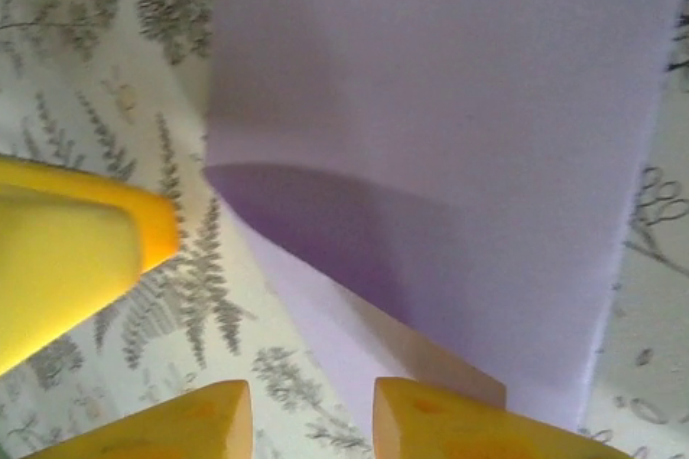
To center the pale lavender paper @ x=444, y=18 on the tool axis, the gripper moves 0.02 m to the right and 0.06 m up.
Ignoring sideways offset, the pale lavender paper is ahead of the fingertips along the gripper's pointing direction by 0.03 m.
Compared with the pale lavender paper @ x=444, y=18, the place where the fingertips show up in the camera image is lower.
